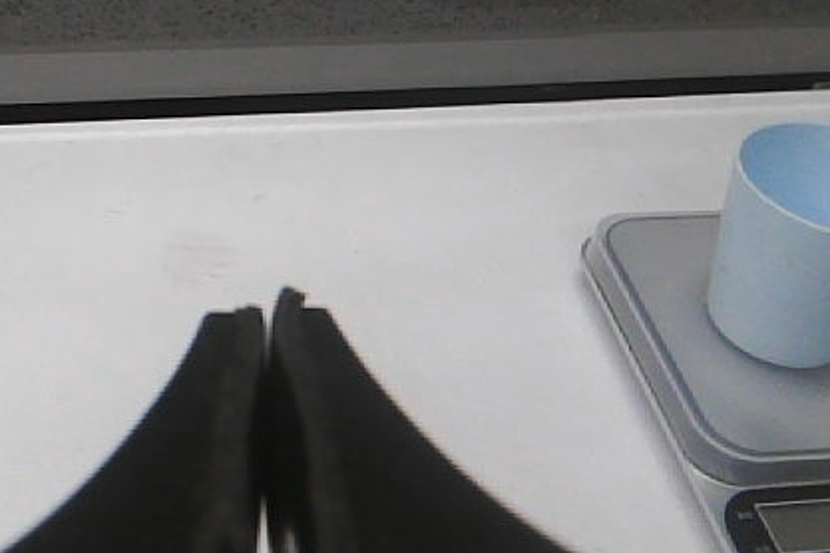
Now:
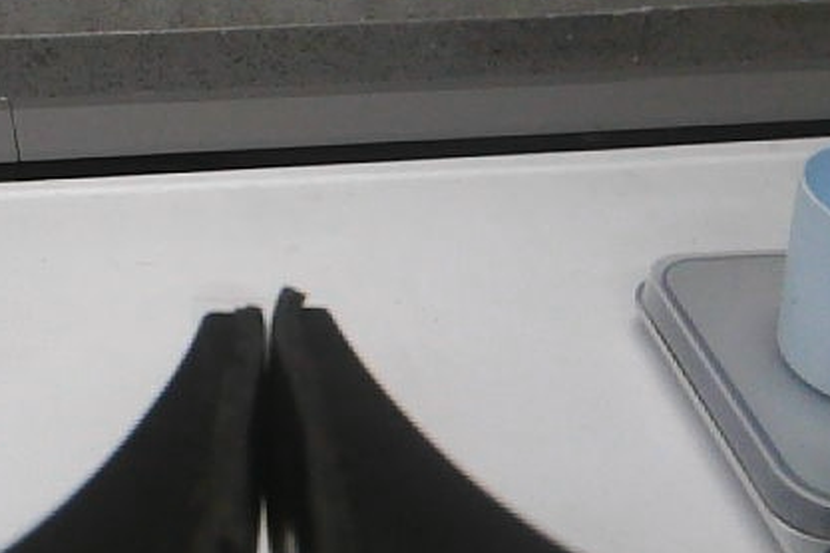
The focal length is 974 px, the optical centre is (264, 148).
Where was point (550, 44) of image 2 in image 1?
[513, 2]
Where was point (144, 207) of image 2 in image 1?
[115, 155]
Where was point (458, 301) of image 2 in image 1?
[414, 253]
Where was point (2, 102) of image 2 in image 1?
out of view
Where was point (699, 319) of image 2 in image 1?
[637, 277]
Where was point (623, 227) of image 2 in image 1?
[575, 182]
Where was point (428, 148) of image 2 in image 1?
[393, 98]
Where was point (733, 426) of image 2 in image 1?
[660, 380]
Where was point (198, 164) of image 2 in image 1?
[168, 111]
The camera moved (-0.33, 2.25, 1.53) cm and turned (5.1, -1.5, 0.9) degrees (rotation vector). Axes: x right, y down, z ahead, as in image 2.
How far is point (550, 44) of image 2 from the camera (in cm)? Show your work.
In image 1: (513, 2)
Lens distortion: small
Corrected for the turn = (513, 2) rotated by (-5.1, 1.5, -0.9) degrees = (536, 85)
Parallax in y = 85 - 44 = 41 px
Pixels from centre = 85 - 148 = -63 px
Depth = (focal length × move down - pixels from centre × move ahead) / parallax = (974 × 2.25 - (-63) × 1.53) / 41 = (2191.5 - (-96.39)) / 41 = 2287.89 / 41 = 55.8 cm
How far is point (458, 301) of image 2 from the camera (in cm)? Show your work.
In image 1: (414, 253)
Lens distortion: small
Corrected for the turn = (414, 253) rotated by (-5.1, 1.5, -0.9) degrees = (445, 340)
Parallax in y = 340 - 301 = 39 px
Pixels from centre = 340 - 148 = 192 px
Depth = (focal length × move down - pixels from centre × move ahead) / parallax = (974 × 2.25 - 192 × 1.53) / 39 = (2191.5 - 293.76) / 39 = 1897.74 / 39 = 48.7 cm
